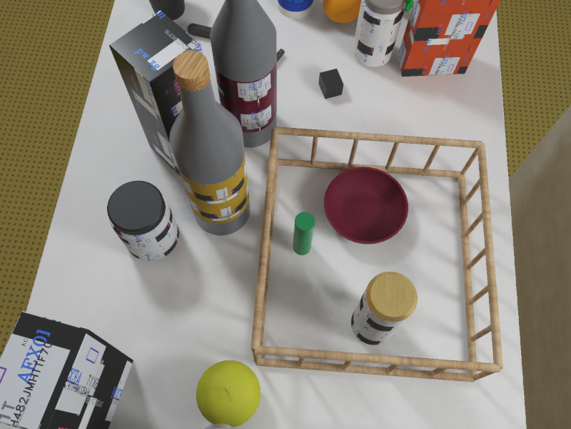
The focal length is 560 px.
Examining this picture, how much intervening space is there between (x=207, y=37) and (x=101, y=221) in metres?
0.328

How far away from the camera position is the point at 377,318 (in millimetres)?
569

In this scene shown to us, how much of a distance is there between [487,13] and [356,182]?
0.911 ft

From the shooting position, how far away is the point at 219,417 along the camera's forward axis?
594mm

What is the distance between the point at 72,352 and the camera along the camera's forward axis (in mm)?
501

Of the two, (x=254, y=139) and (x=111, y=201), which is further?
(x=254, y=139)

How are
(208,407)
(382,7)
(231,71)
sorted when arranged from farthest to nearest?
(382,7)
(231,71)
(208,407)

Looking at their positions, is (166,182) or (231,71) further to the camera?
(166,182)

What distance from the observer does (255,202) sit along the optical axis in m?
0.756

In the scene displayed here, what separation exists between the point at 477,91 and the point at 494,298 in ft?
1.171

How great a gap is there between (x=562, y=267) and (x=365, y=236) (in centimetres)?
69.3

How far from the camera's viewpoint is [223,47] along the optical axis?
614 mm

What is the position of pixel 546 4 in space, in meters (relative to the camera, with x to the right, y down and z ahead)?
(0.998, -0.802, 2.138)

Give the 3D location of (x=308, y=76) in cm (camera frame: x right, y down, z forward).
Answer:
(3.5, -20.8, 84.1)

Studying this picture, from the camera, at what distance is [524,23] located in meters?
2.099

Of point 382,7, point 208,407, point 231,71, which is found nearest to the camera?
point 208,407

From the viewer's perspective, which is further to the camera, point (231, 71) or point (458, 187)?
point (458, 187)

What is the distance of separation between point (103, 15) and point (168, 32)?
5.503 ft

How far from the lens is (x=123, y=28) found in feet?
2.862

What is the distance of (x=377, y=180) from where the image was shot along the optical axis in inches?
29.69

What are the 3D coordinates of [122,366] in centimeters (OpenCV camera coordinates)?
(-18.5, 17.2, 63.4)

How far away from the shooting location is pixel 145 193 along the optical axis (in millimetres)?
648

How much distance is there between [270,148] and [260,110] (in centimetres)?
6.0
